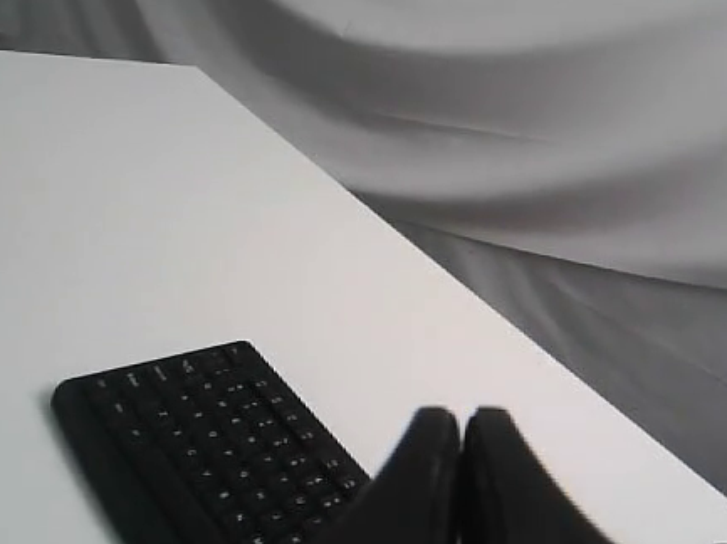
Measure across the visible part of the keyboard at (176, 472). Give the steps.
Physical span ≈ 14.9 cm
Opposite edges: (108, 516), (296, 395)
Apparent span = sqrt((296 - 108)^2 + (516 - 395)^2) = 224 px
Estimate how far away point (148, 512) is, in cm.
46.2
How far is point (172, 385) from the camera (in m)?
0.548
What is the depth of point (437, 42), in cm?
141.8
